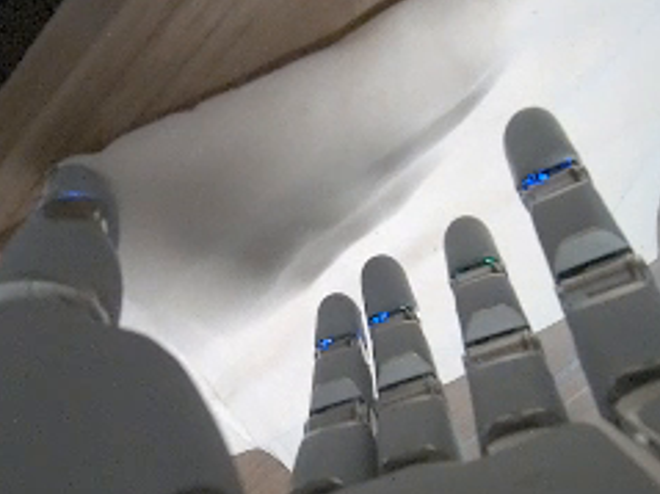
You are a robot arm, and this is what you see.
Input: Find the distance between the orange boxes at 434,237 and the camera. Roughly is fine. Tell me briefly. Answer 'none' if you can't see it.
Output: none
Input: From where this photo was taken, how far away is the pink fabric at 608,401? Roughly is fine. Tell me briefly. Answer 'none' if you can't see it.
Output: none
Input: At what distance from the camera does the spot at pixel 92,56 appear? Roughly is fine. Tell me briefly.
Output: 0.13 m from the camera.
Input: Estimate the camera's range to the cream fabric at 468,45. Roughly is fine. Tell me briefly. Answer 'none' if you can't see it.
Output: Maybe 0.18 m.
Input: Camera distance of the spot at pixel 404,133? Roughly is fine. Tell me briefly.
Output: 0.19 m from the camera.
